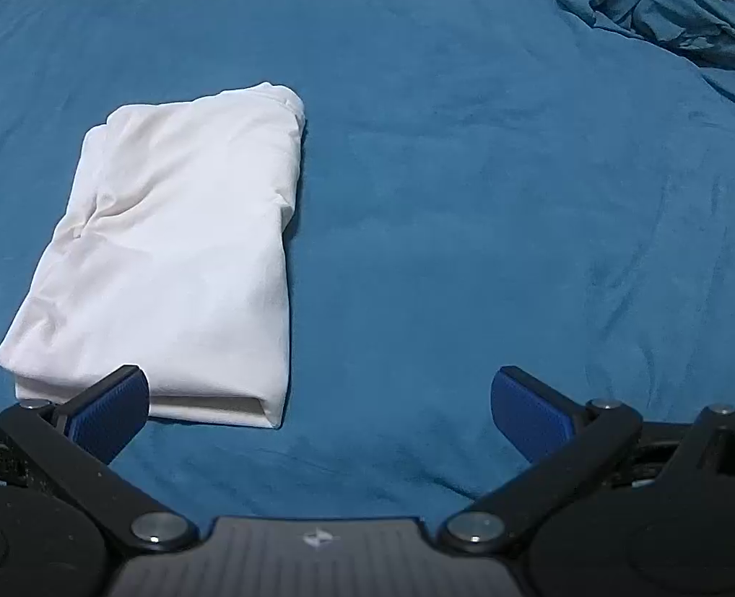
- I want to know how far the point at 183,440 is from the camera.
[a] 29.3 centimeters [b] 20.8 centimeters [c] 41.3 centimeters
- a
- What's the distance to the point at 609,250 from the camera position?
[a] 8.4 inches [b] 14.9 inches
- b
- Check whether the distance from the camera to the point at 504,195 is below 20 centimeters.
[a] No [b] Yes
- a
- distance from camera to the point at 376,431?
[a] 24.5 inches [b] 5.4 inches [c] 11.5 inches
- c
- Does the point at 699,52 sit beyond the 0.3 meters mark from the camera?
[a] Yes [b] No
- a
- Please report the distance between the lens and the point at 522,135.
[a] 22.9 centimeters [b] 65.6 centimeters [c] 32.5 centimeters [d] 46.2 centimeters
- d
